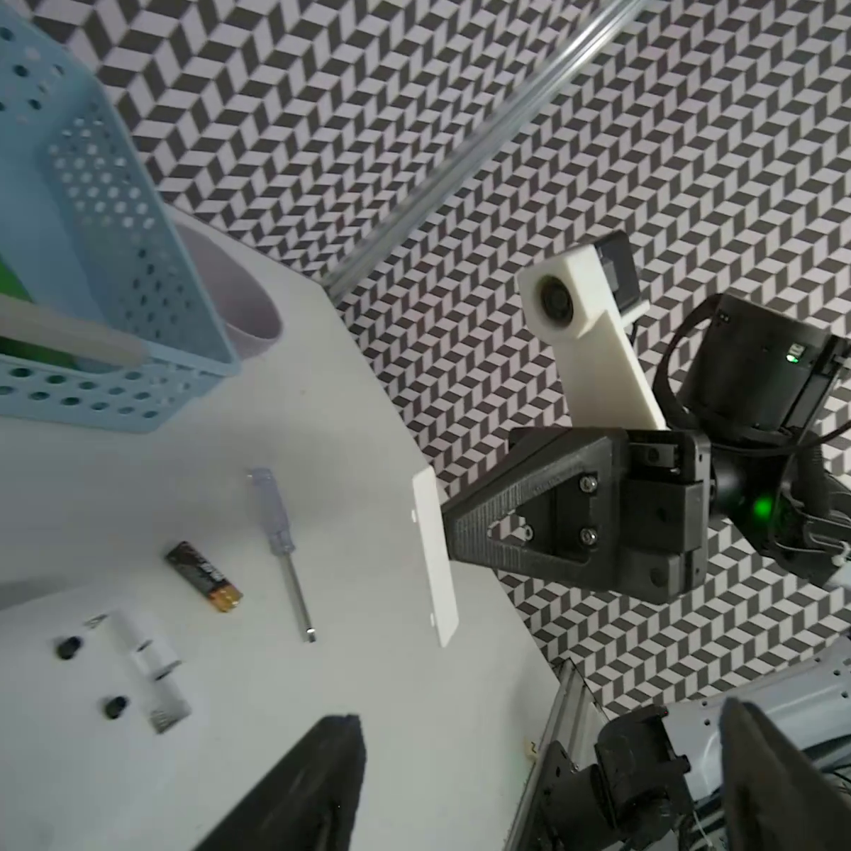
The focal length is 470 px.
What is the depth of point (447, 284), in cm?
81.6
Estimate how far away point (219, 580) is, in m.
0.32
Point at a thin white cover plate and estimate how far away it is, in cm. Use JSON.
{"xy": [436, 561], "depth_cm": 17.4}
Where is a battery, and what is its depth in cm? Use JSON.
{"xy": [206, 579], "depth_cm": 31.1}
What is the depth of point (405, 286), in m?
0.83
